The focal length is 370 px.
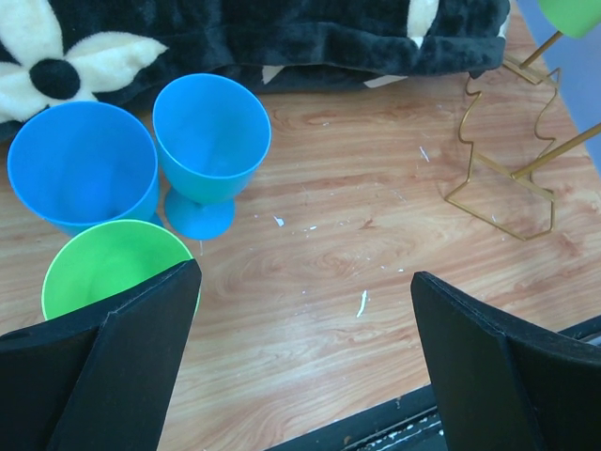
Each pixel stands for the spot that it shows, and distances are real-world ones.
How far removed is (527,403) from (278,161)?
41.1cm

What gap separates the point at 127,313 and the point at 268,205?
0.346m

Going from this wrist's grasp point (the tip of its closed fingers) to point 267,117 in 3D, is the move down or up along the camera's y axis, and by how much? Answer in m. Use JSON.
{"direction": "up", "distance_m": 0.101}

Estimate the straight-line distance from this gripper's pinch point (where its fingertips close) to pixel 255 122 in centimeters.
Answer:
17.3

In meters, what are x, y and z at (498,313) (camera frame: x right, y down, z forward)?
(0.051, 0.023, 0.098)

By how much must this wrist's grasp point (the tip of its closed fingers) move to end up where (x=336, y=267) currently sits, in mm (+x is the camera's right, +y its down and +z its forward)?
(37, 27, 288)

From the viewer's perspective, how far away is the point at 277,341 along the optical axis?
1.273 ft

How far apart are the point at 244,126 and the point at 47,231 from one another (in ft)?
0.733

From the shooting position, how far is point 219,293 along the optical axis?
38.4cm

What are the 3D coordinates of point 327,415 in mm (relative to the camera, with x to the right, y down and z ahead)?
(22, 195, 381)

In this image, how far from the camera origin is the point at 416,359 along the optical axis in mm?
433

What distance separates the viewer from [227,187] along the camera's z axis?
263mm

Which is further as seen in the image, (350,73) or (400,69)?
(350,73)

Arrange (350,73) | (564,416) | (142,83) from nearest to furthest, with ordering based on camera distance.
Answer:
(564,416) → (142,83) → (350,73)

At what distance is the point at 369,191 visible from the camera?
1.596 feet

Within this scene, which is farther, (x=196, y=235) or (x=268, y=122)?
(x=196, y=235)

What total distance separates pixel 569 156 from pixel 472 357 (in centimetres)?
72.5

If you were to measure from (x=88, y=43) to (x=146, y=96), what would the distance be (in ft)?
0.209

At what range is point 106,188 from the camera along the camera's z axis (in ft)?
0.998

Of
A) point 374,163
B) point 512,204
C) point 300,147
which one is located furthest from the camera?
point 512,204

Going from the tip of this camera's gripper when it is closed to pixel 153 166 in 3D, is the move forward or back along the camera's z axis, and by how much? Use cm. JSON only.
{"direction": "forward", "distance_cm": 9.5}

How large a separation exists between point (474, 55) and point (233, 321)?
0.394 meters

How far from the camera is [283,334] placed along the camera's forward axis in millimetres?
393

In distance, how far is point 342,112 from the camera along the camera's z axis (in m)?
0.513

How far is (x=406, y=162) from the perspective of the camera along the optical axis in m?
0.523

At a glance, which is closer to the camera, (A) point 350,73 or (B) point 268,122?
(B) point 268,122

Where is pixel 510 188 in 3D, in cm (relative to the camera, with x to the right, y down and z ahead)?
(32.3, -6.4, 57.6)
